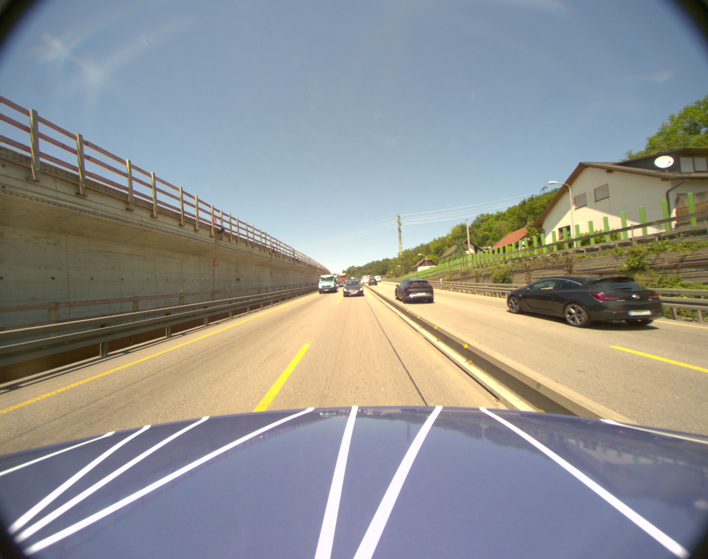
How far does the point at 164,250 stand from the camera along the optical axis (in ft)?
39.5

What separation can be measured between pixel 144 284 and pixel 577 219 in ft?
119

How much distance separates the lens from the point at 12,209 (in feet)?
20.3

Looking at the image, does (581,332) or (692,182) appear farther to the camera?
(692,182)

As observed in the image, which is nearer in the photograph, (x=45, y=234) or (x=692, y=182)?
(x=45, y=234)

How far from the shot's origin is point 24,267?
702 centimetres

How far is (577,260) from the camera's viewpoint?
1199cm

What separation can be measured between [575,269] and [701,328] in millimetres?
8504

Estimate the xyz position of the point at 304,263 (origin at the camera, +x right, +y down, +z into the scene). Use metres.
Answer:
(-8.23, -3.00, 40.33)

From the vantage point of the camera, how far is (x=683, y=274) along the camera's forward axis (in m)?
8.08

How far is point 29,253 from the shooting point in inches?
280

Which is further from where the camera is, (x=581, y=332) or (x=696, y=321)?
(x=581, y=332)

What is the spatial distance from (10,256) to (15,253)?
15cm

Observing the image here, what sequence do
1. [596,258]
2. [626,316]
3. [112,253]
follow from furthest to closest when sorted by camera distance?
[596,258] → [112,253] → [626,316]

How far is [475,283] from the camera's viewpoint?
2174 cm

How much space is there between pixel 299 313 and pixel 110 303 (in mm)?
7349

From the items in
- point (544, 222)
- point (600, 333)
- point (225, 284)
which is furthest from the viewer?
point (544, 222)

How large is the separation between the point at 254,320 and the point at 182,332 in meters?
2.82

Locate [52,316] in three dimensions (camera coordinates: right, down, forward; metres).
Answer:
(-9.26, 1.04, 7.61)

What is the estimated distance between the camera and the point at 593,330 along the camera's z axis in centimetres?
708

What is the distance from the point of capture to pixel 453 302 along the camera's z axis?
628 inches

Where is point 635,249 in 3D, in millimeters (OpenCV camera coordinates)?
(10781, -1269, 9563)

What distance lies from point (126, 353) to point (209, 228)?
9520mm
